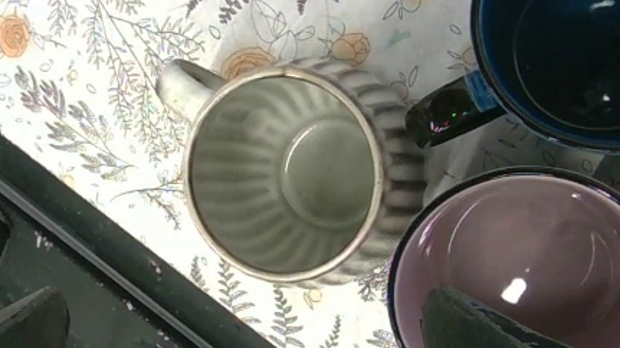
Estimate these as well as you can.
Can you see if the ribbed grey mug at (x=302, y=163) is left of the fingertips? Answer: no
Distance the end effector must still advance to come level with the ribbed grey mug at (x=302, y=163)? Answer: 14.7 cm
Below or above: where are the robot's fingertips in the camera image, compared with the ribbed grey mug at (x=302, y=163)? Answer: below
